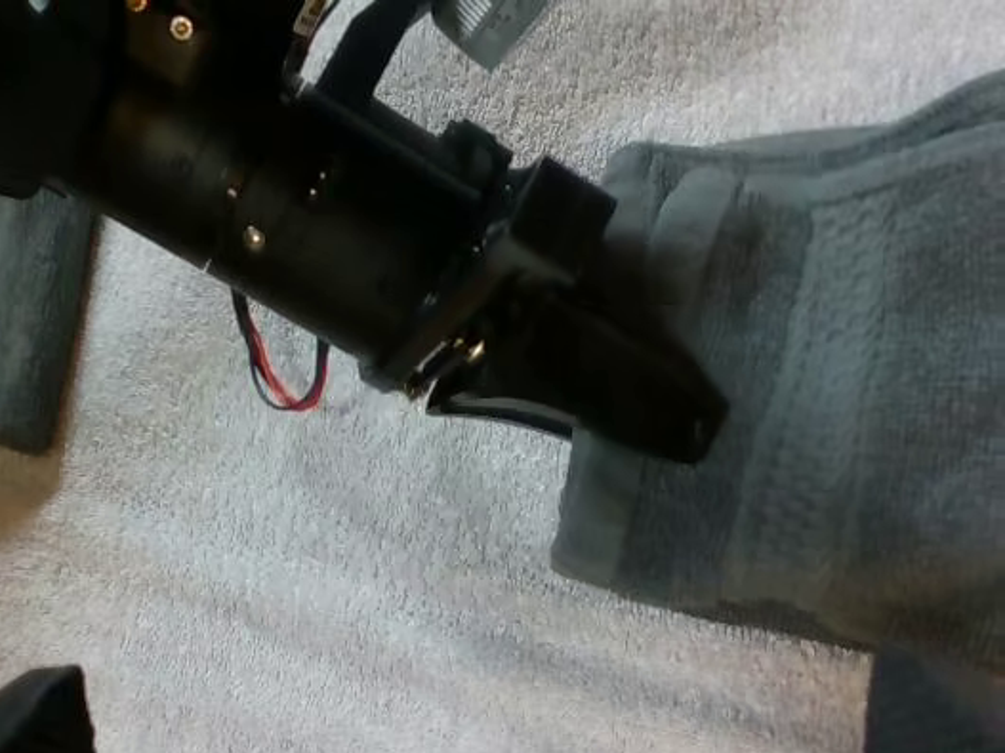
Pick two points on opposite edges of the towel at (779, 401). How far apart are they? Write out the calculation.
True span ≈ 14.6 cm
Endpoints: (779, 138), (779, 622)
Apparent span = 622 - 138 = 484 px
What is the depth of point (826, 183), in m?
0.32
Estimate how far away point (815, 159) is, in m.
0.33
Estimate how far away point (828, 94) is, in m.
0.37
